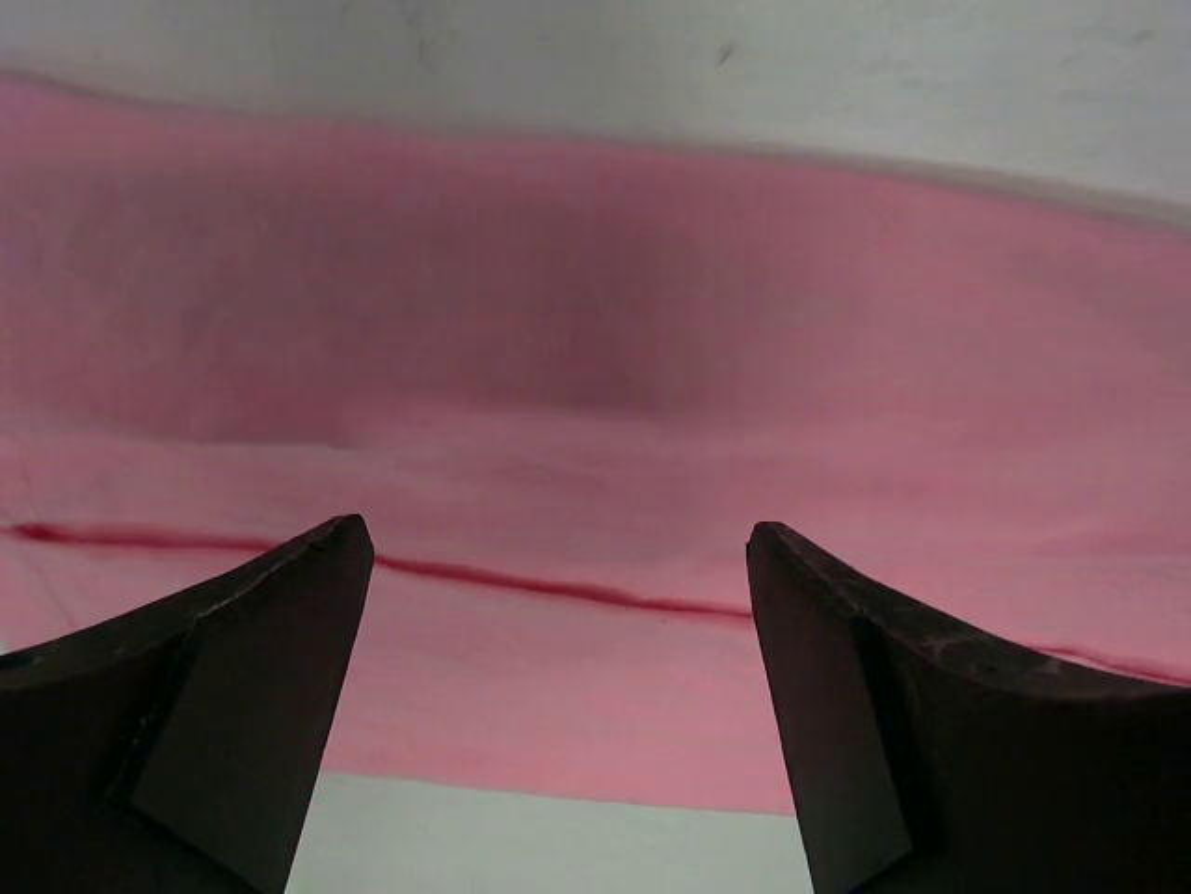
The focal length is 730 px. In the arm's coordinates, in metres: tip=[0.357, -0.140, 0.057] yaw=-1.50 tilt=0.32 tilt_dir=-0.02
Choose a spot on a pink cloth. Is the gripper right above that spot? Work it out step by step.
Pink cloth: pixel (564, 362)
Going straight down, the gripper lands at: (556, 441)
Error right in the picture ≈ 0.003 m
Error up in the picture ≈ 0.022 m
Picture right, in the arm's axes = (cos(yaw), sin(yaw)) = (cos(-1.50), sin(-1.50)) = (0.071, -0.997)
Picture up, in the arm's axes = (-sin(yaw), cos(yaw)) = (0.997, 0.071)
Move = error right × picture right + error up × picture up = 0.003 × (0.071, -0.997) + 0.022 × (0.997, 0.071) = (0.022, -0.001) m
Goal = tip + move = (0.357, -0.140) + (0.022, -0.001) = (0.379, -0.141) m
Length of the move = √(0.022² + (-0.001)²) = 0.022 m
Lined up (within 0.02 m)? 0.022 ≥ 0.02, so no
